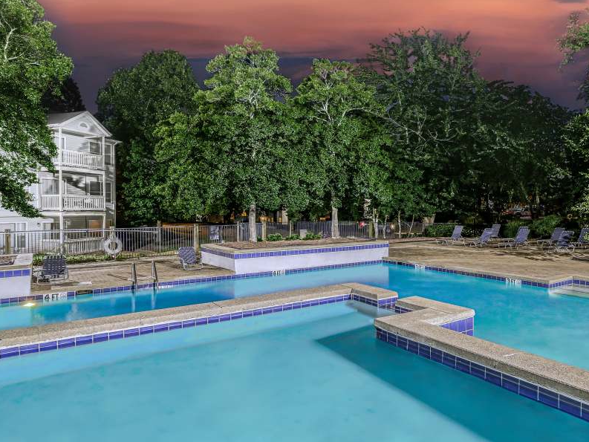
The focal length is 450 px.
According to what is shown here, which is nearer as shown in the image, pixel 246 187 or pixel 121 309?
pixel 121 309

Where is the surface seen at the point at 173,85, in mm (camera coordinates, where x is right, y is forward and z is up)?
(-8311, 32197, 9424)

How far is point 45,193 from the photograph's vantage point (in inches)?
981

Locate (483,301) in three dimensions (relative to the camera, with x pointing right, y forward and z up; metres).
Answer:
(4.33, 10.00, -1.83)

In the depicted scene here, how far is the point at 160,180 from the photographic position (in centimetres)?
2568

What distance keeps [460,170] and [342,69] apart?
982cm

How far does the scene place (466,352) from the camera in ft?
18.1

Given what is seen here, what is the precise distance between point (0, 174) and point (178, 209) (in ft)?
26.7

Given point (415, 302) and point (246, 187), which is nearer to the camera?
point (415, 302)

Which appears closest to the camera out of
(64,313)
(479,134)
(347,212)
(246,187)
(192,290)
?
(64,313)

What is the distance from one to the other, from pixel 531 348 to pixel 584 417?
2.85 metres

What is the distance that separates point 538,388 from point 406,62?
2315 centimetres

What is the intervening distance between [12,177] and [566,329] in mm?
13267

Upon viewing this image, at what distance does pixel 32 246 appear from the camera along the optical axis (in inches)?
763

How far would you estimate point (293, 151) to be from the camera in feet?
56.7

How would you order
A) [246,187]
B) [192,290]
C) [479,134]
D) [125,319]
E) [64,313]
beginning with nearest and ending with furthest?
1. [125,319]
2. [64,313]
3. [192,290]
4. [246,187]
5. [479,134]

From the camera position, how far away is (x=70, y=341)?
7.27m

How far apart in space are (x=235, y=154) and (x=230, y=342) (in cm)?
1006

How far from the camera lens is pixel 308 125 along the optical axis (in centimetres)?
1825

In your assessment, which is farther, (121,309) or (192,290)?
(192,290)

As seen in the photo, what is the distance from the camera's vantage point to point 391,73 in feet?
82.4

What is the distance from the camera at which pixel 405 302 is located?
333 inches

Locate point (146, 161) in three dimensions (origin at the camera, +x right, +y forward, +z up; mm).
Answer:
(-8599, 27507, 3520)
